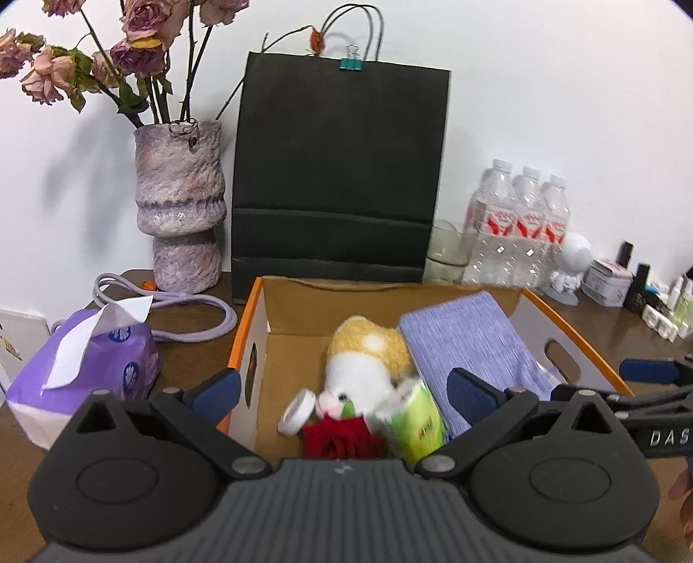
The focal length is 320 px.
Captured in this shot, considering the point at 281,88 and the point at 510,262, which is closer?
the point at 281,88

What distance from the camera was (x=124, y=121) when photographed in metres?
0.399

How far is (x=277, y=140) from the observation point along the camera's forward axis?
1.137 feet

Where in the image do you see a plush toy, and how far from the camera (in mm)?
(368,364), 256 mm

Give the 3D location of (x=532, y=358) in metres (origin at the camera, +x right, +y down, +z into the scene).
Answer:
(0.156, 0.055, 0.231)

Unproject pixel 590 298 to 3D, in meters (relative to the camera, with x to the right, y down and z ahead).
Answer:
(0.540, 0.014, 0.559)

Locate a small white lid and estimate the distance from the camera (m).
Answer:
(296, 410), 0.221 m

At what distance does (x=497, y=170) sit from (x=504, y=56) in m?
0.211

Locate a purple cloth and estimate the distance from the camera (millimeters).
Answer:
(472, 347), 259 millimeters

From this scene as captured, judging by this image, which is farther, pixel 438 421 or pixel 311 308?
pixel 311 308

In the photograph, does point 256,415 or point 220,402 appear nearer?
point 220,402

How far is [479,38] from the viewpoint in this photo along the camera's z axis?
373mm

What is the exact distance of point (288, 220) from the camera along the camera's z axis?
0.386 meters

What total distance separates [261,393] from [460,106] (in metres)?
0.491

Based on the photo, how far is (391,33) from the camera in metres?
0.374

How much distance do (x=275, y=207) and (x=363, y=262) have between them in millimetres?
133

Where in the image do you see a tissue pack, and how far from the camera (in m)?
(86, 368), 0.173 m

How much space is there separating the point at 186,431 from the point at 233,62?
0.508 meters

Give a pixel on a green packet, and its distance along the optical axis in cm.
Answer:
(418,422), 20.5 cm

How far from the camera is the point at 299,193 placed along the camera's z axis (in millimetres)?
376

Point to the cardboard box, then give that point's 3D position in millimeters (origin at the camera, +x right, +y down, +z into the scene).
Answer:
(277,321), at (-74, 33, 358)

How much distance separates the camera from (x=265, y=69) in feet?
1.012

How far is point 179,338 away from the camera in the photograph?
32.6 centimetres
